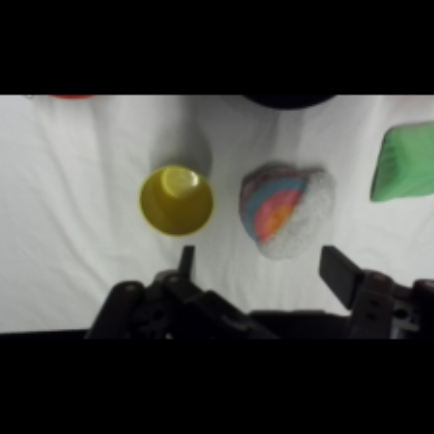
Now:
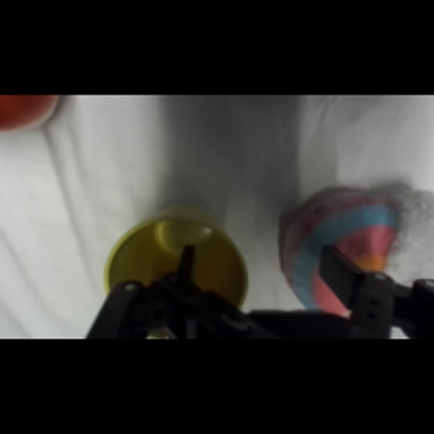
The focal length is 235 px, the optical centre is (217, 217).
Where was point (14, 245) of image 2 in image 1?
[64, 172]
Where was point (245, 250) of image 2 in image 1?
[217, 197]
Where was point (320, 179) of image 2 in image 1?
[270, 157]
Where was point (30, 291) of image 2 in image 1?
[70, 206]
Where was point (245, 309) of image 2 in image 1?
[213, 235]
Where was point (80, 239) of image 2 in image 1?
[110, 174]
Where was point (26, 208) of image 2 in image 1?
[75, 148]
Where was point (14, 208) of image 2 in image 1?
[67, 147]
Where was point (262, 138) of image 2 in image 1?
[237, 125]
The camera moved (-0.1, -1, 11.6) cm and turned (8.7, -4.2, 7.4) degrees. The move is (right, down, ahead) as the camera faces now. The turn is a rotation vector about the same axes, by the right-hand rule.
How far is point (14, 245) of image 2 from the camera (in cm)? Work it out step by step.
In image 1: (64, 172)
Lens distortion: small
With the camera's turn undone = (64, 172) rotated by (-8.7, 4.2, -7.4) degrees = (87, 227)
Shift in x = 87 - 14 = 73 px
Pixels from centre = 87 - 217 = -130 px
Depth = (focal length * move right - pixels from centre * move ahead) / shift = (235 * (-0.1) - (-130) * 11.6) / 73 = (-23.5 - (-1508)) / 73 = 1484.5 / 73 = 20.3 cm
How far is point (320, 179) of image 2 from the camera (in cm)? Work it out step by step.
In image 1: (270, 157)
Lens distortion: small
With the camera's turn undone = (270, 157) rotated by (-8.7, 4.2, -7.4) degrees = (281, 186)
Shift in x = 281 - 320 = -39 px
Pixels from centre = 281 - 217 = 64 px
Depth = (focal length * move right - pixels from centre * move ahead) / shift = (235 * (-0.1) - 64 * 11.6) / (-39) = (-23.5 - 742.4) / (-39) = -765.9 / (-39) = 19.6 cm
